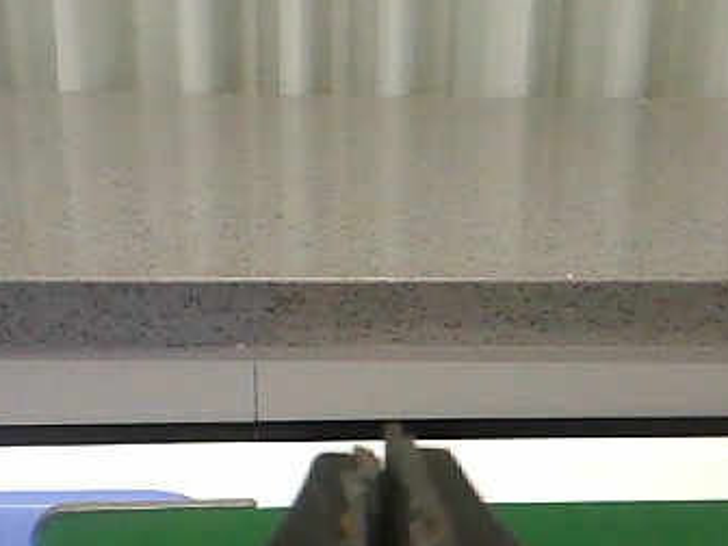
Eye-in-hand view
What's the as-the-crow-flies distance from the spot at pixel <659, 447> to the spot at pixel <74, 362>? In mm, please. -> ~323 millimetres
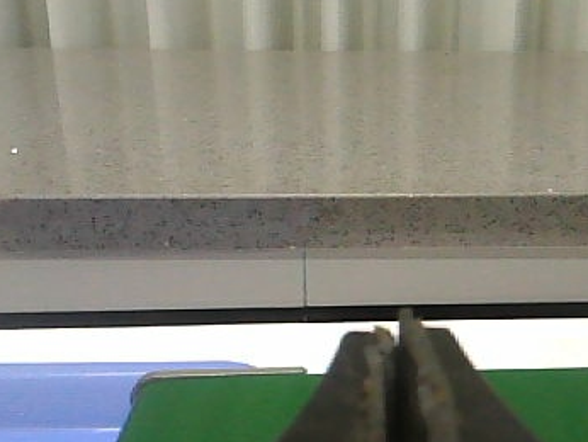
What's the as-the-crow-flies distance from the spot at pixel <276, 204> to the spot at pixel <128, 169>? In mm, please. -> ~130 millimetres
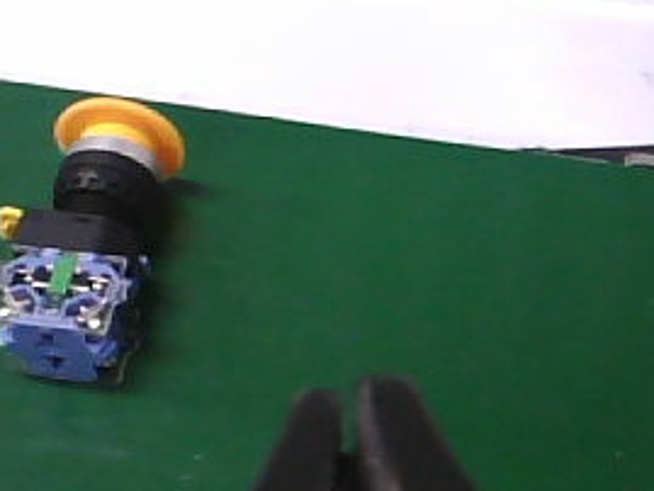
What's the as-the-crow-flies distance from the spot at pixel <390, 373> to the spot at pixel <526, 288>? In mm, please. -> ~49 millimetres
